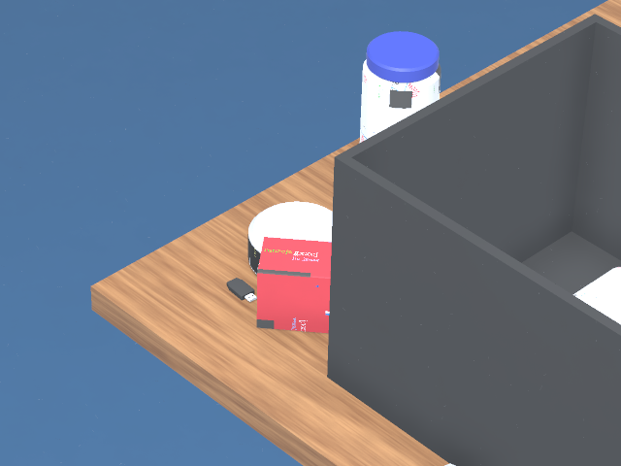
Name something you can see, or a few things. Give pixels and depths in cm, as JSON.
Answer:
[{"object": "plug", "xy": [242, 289], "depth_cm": 186.8}]

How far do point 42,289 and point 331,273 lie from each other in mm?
1545

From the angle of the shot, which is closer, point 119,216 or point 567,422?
point 567,422

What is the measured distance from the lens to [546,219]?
1.904m

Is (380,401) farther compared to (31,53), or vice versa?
(31,53)

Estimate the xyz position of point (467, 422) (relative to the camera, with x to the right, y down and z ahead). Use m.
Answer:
(0.119, 0.144, 1.673)

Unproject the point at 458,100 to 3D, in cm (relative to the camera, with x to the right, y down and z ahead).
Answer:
(11.5, -10.3, 172.1)

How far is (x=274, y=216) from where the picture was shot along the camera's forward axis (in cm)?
190.0

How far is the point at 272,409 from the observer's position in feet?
5.768

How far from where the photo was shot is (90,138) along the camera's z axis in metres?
3.514

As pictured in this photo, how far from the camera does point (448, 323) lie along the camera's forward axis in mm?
1637

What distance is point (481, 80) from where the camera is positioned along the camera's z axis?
174.0cm

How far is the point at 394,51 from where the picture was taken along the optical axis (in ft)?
6.305

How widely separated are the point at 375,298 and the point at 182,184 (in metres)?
1.750

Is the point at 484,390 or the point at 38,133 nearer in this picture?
the point at 484,390

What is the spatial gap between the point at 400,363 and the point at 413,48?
34.4cm

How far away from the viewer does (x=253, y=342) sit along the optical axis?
1.822 meters

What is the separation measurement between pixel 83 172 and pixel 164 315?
1.619 m
